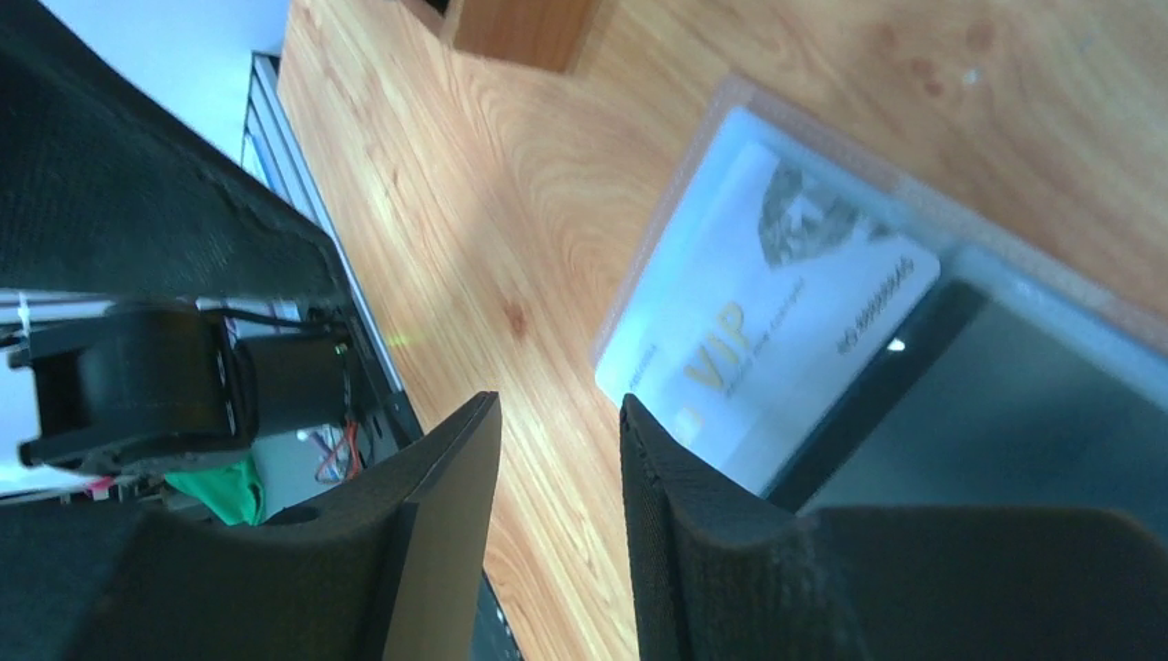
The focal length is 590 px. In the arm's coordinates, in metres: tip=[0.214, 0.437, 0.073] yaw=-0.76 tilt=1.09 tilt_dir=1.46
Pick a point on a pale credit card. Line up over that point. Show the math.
Pale credit card: pixel (740, 350)
Going straight down, the gripper lands at: (664, 385)
Offset right in the picture ≈ 0.026 m
Offset up in the picture ≈ 0.013 m
Picture right, in the arm's axes = (cos(yaw), sin(yaw)) = (cos(-0.76), sin(-0.76)) = (0.725, -0.689)
Picture up, in the arm's axes = (-sin(yaw), cos(yaw)) = (0.689, 0.725)
Move = offset right * picture right + offset up * picture up = 0.026 * (0.725, -0.689) + 0.013 * (0.689, 0.725) = (0.028, -0.008) m
Target = tip + move = (0.214, 0.437) + (0.028, -0.008) = (0.242, 0.429) m
Length of the move = sqrt(0.028^2 + (-0.008)^2) = 0.029 m
Already lined up (within 0.02 m)? 0.029 >= 0.02, so no
